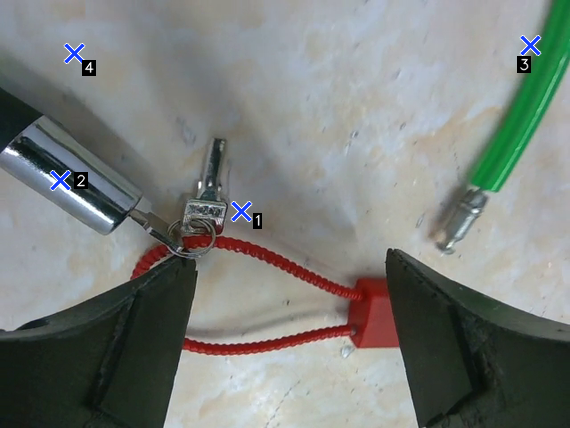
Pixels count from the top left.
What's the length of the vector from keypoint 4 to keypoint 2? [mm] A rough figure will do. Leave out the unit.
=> 42
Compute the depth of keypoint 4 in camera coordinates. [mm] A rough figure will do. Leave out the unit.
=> 113
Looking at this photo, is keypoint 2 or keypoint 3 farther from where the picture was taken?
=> keypoint 3
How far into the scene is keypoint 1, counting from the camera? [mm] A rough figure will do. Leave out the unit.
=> 148
